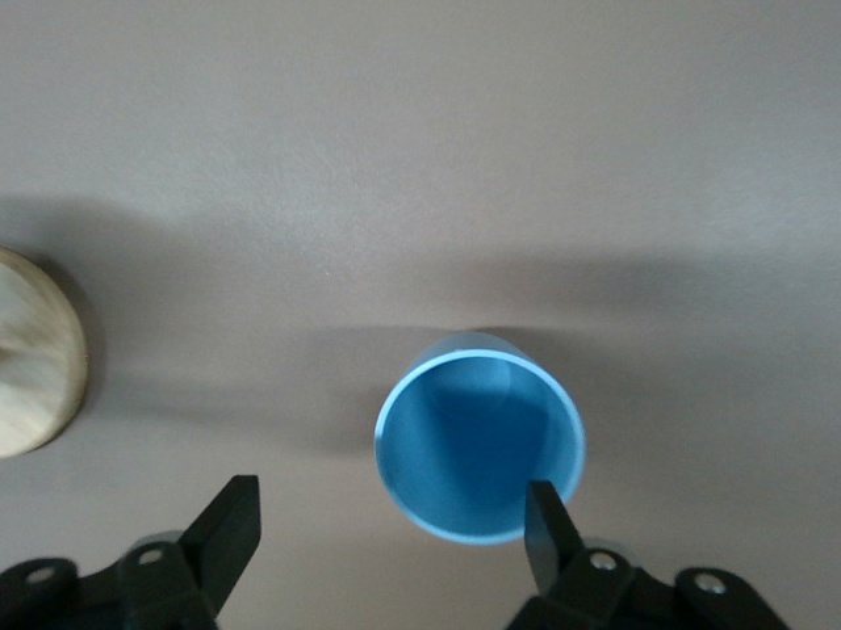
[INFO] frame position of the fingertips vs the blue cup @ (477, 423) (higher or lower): lower
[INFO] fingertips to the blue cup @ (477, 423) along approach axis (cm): 13.0
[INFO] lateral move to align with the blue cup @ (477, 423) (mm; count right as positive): +41
